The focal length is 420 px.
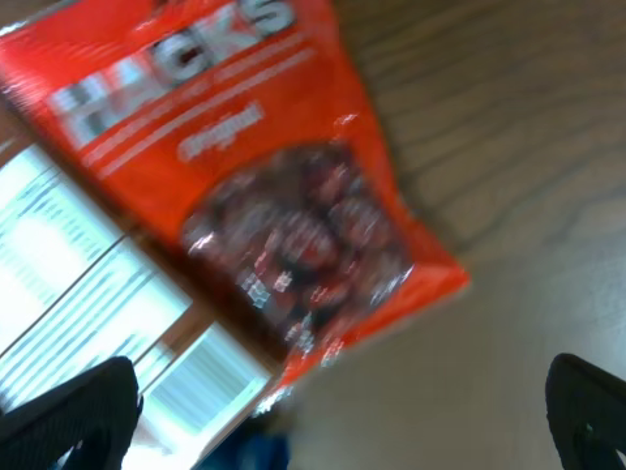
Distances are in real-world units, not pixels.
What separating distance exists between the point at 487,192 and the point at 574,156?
0.159 feet

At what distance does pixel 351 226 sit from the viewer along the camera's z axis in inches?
6.79

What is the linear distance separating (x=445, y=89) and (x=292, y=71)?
0.232 feet

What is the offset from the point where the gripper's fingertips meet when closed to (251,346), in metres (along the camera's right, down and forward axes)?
(-0.028, 0.008, 0.068)

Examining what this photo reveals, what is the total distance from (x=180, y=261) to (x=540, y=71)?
0.589ft

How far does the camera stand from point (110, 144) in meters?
0.156

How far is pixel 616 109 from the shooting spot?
19.7cm

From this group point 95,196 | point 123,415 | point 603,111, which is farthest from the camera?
point 603,111

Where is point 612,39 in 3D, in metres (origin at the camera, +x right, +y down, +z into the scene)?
(0.141, -0.092, 0.190)

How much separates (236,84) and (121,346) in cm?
10.5

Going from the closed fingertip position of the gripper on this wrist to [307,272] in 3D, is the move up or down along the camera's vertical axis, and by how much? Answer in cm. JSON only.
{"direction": "up", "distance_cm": 2.0}

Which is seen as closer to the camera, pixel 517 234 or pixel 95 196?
pixel 95 196

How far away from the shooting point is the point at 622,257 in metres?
0.214

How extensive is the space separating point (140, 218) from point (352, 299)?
0.089m

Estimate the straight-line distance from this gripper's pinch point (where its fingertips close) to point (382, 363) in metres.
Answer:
0.125

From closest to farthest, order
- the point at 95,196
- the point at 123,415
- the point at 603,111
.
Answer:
the point at 123,415
the point at 95,196
the point at 603,111

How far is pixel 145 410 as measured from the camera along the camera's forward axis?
6.18 inches

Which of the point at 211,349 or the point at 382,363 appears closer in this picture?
the point at 211,349

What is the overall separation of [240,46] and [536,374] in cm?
21.9

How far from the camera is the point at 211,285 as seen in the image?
0.167 m

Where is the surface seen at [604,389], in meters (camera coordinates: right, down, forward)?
(0.053, 0.028, 0.073)

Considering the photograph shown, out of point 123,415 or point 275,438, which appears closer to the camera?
point 123,415

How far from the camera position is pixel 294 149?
0.165 m

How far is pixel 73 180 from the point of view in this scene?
154 mm

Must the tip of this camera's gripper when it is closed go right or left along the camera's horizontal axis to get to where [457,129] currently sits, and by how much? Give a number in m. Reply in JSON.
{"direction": "right", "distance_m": 0.061}

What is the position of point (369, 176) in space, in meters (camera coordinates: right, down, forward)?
(0.024, -0.024, 0.175)

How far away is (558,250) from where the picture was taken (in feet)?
0.688
